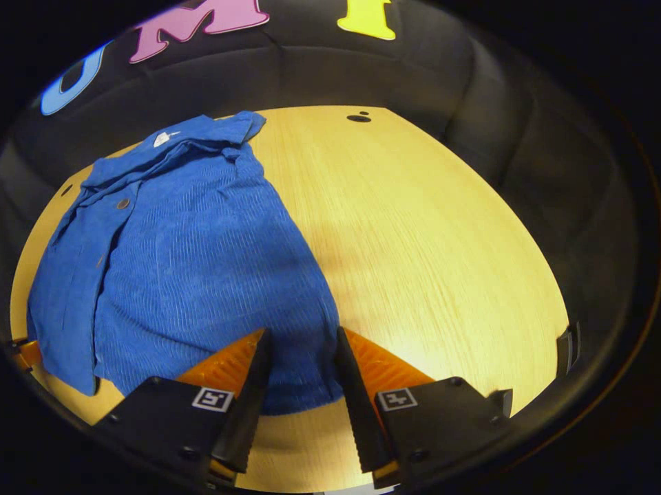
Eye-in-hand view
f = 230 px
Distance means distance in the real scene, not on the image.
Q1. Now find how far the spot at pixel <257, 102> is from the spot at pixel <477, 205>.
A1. 56.5 cm

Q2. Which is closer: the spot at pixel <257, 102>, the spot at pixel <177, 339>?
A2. the spot at pixel <177, 339>

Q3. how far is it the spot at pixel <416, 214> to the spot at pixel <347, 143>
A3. 19.6 cm

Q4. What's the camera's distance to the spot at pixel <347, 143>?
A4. 33.0 cm

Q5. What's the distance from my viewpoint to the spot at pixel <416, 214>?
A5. 22.8 cm

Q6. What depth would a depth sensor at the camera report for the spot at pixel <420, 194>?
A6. 25.2 cm

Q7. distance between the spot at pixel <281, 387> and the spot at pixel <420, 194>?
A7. 26.7 cm

